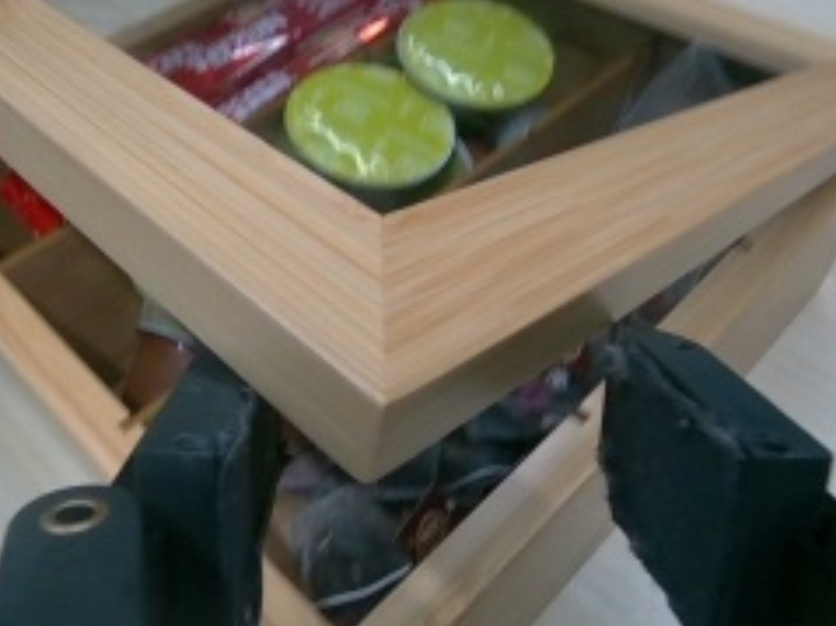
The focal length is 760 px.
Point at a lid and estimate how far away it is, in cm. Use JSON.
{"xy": [473, 47], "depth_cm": 25.6}
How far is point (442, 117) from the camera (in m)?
0.24
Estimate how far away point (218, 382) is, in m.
0.09
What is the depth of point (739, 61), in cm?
24.2
